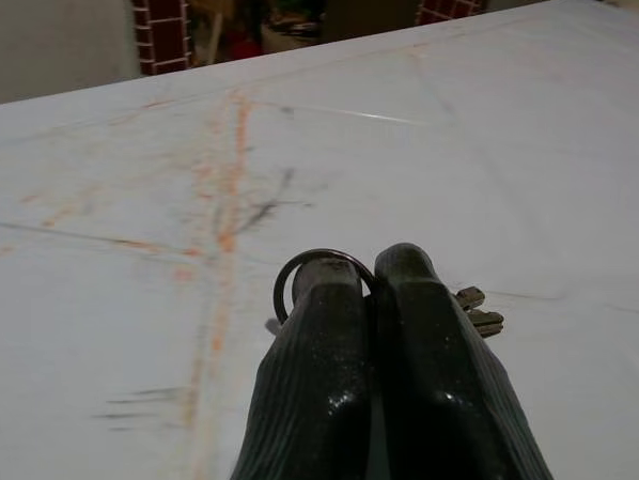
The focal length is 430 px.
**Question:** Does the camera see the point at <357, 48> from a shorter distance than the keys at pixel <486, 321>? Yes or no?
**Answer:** no

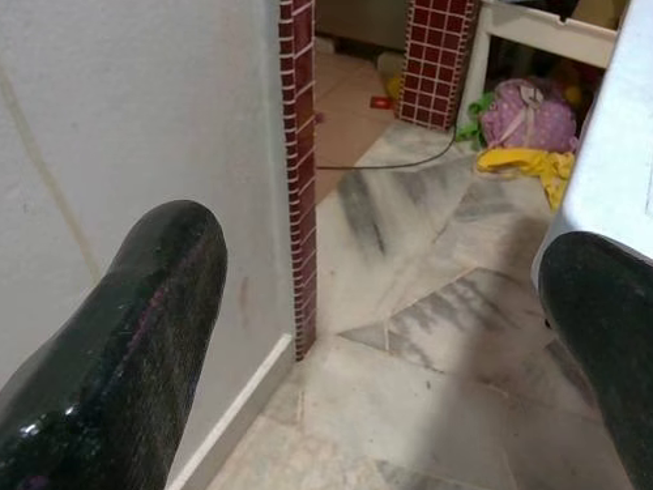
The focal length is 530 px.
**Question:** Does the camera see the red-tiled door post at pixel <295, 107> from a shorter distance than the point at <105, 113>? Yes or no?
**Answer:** no

